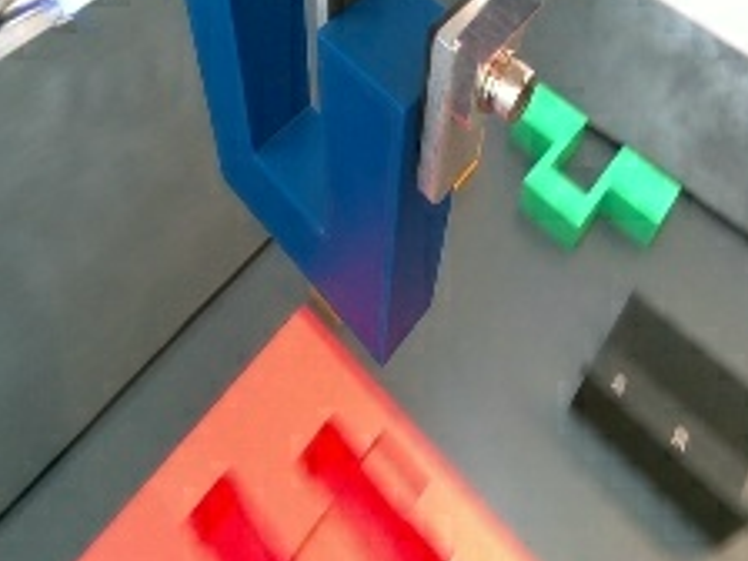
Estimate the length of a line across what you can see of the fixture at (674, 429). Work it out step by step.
Actual size ≈ 9.3 cm
Edge pixels: (642, 470), (725, 366)
Size in the image = √((725 - 642)² + (470 - 366)²) = 133 px
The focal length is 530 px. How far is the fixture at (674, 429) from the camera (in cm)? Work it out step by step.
Depth = focal length × actual size / size in the image = 530 × 9.3 / 133 = 37.1 cm
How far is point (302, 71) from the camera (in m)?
0.209
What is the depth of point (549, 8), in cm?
58.2
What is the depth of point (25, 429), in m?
0.385
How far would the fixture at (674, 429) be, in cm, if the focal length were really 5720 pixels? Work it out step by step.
Depth = focal length × actual size / size in the image = 5720 × 9.3 / 133 = 400.0 cm
